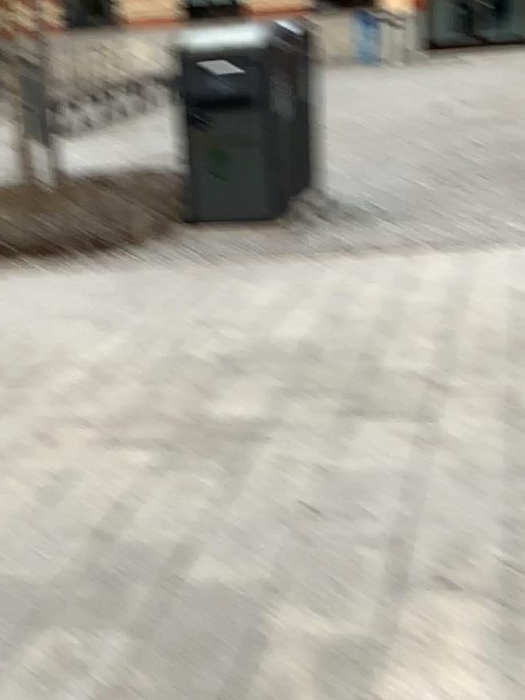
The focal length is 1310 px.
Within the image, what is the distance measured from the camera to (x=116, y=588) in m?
3.59

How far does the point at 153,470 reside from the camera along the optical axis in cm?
447

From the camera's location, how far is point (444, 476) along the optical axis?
418cm

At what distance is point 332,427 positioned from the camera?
4.67 m

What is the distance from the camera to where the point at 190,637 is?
324 cm
